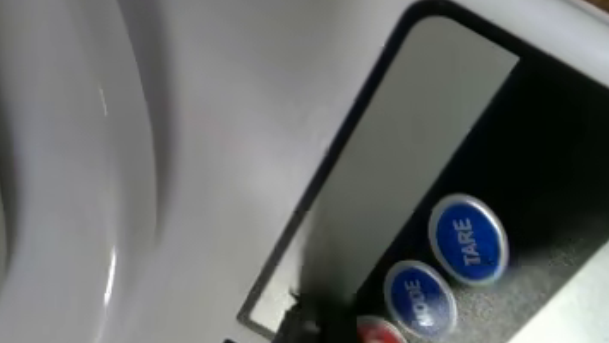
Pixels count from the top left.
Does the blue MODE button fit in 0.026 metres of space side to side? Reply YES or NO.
YES

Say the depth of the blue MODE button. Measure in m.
Close to 0.089 metres.

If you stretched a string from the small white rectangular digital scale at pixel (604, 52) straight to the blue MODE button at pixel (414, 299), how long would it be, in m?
About 0.047 metres.

